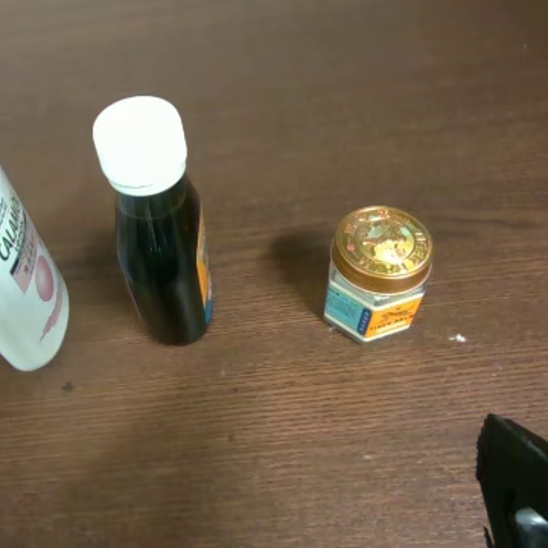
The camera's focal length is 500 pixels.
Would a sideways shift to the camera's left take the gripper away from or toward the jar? Away from.
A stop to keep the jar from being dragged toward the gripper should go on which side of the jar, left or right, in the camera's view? Left.
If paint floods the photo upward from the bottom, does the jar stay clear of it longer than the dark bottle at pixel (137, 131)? No.
